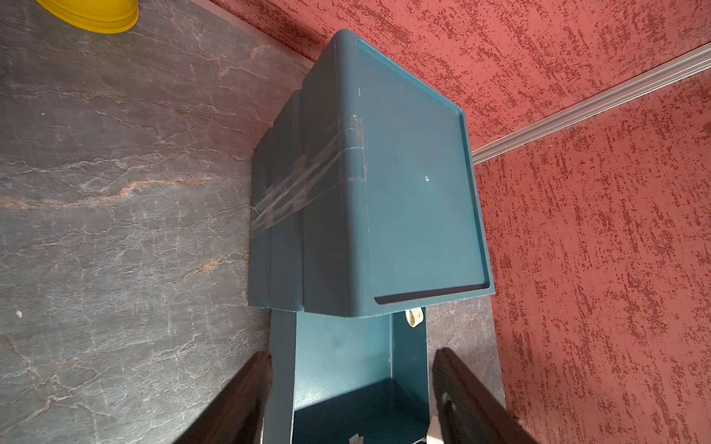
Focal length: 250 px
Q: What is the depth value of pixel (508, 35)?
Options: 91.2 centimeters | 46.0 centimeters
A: 46.0 centimeters
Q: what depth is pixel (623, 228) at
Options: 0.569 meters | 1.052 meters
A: 0.569 meters
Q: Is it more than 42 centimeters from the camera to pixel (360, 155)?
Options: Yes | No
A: No
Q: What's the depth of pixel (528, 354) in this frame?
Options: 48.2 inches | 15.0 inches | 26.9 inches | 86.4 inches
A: 26.9 inches
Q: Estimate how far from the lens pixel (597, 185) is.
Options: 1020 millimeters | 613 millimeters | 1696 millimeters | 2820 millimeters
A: 613 millimeters
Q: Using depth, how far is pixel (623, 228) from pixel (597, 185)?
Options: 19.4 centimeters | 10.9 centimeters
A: 10.9 centimeters
